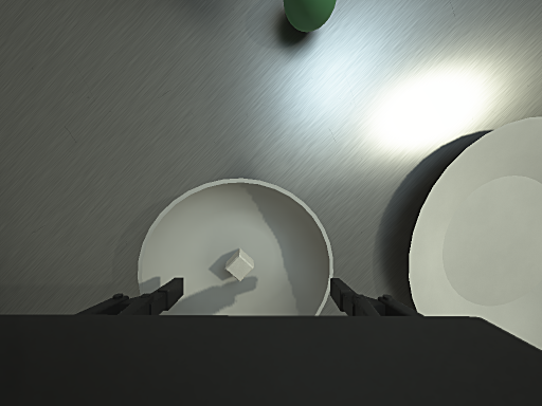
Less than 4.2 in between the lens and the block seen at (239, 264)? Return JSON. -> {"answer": false}
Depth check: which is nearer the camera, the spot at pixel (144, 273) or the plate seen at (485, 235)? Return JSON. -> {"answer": "spot at pixel (144, 273)"}
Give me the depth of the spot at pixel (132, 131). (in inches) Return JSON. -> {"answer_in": 6.9}
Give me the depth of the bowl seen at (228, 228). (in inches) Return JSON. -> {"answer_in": 7.5}
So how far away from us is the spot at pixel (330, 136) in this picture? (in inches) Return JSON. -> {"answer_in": 7.6}
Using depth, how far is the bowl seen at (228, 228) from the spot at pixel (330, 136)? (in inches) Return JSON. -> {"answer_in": 5.0}
